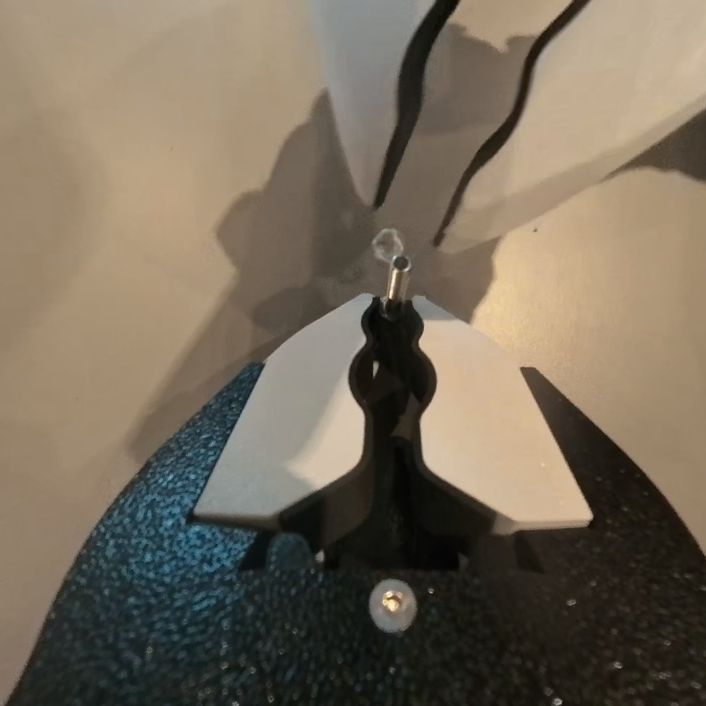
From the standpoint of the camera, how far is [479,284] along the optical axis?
147mm

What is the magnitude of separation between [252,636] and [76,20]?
0.234 meters

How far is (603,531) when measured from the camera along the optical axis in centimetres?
6.1

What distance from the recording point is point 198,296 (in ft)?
0.491

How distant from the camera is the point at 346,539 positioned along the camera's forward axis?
135 millimetres

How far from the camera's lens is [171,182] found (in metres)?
0.157

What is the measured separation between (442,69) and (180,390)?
0.552 ft

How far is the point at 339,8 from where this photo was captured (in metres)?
0.062

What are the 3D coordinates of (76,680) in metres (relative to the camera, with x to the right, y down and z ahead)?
(-0.031, 0.038, 0.052)

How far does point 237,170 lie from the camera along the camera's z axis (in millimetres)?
157

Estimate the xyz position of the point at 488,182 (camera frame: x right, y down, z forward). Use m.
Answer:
(0.026, -0.032, 0.070)

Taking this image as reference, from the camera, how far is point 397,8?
0.058m

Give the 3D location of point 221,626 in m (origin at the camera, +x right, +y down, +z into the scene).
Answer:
(-0.015, 0.032, 0.052)

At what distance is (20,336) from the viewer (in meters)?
0.149

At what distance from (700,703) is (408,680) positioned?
3.1 cm
